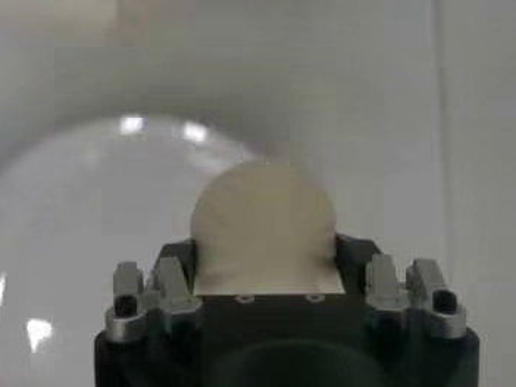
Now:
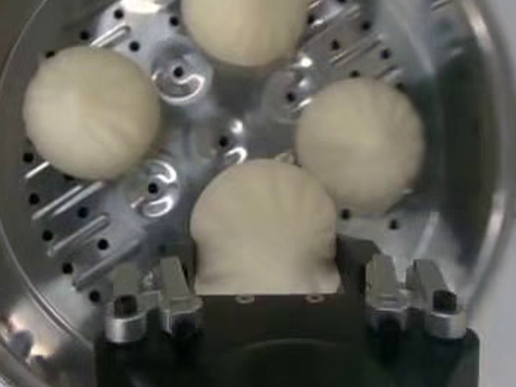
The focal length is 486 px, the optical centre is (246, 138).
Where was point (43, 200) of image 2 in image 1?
out of view
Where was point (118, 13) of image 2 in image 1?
out of view
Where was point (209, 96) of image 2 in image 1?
out of view
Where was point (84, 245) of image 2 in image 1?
out of view
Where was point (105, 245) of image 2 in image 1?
out of view
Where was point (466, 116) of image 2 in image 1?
out of view
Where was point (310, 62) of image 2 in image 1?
out of view
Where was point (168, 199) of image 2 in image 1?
out of view
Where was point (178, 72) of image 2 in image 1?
out of view
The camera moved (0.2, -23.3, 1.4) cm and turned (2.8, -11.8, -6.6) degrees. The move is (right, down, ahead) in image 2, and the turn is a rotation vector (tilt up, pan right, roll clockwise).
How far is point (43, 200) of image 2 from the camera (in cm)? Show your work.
In image 1: out of view, so can't triangulate
Depth by eye: about 28.9 cm
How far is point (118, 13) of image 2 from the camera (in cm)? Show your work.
In image 1: out of view, so can't triangulate
Depth by eye: about 30.4 cm
